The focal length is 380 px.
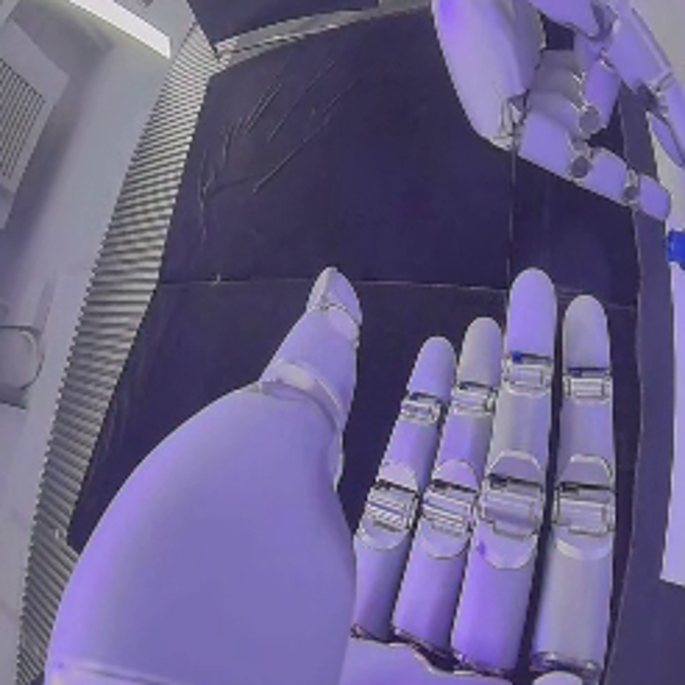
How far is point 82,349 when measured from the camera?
1.247 metres

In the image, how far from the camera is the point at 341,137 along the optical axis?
37.85 inches

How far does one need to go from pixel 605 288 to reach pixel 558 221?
5.57 inches

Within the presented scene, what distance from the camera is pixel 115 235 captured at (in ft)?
4.436

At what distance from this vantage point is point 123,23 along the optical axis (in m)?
1.433

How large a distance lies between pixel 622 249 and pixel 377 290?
507mm

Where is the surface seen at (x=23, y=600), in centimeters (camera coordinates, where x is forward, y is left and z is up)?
(102.2, 130.5, -79.4)

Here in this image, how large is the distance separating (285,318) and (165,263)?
52.8cm

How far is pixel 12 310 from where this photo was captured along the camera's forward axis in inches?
61.52

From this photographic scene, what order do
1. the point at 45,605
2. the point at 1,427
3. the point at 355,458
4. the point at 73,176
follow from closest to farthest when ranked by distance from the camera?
1. the point at 355,458
2. the point at 45,605
3. the point at 1,427
4. the point at 73,176

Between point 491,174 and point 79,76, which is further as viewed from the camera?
point 79,76

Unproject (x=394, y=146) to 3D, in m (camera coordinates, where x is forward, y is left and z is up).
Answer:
(0.888, -0.128, 0.387)

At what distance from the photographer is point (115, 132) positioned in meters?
1.661

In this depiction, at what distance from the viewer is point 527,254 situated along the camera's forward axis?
69.7 centimetres

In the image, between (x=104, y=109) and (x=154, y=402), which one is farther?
(x=104, y=109)

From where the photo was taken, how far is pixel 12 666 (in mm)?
947

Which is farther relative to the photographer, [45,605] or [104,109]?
[104,109]

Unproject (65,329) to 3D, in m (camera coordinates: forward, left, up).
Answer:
(1.361, 1.189, 0.085)

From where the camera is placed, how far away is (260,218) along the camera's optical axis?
99.7cm

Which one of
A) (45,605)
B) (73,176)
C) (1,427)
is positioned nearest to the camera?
(45,605)

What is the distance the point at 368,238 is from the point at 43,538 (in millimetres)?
1432

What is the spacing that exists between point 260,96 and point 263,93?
0.012 metres

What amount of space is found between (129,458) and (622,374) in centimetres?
120.4
